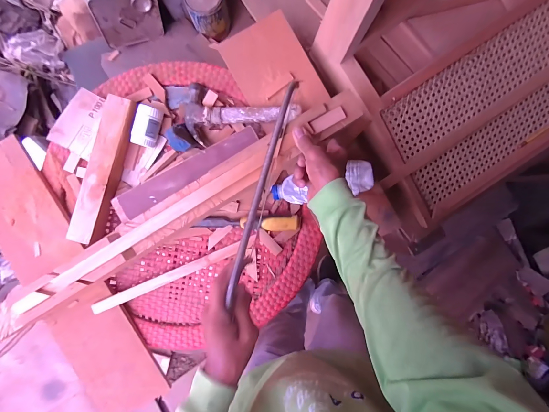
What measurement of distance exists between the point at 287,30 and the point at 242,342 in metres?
0.560

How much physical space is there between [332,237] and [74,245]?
20.62 inches

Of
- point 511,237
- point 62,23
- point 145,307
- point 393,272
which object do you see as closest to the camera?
point 393,272

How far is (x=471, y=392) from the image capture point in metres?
0.232

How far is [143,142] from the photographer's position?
0.528m

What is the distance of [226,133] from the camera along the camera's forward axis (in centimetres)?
57.0

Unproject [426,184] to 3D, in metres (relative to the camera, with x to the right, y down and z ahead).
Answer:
(0.334, -0.047, 0.590)

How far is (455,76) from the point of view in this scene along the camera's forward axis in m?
0.551

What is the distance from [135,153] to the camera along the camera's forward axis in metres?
0.561

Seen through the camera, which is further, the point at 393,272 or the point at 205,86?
the point at 205,86

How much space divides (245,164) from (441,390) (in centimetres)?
36.2

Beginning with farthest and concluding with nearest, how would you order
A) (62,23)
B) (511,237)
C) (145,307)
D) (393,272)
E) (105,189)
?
(511,237), (62,23), (145,307), (105,189), (393,272)

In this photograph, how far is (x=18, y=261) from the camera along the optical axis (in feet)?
1.792

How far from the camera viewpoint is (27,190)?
0.549 m

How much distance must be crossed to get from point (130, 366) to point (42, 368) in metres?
1.020

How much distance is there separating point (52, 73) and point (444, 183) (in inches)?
61.49

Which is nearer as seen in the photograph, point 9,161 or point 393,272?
point 393,272

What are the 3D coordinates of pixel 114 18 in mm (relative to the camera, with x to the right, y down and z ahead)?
(-619, -724, 1035)

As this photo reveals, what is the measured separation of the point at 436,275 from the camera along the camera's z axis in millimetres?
1480

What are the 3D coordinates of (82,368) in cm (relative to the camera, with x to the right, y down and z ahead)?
(-41.1, 34.7, 57.4)

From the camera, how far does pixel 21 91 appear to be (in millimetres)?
1047

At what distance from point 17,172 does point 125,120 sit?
0.256 metres

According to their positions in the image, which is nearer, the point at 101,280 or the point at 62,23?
the point at 101,280
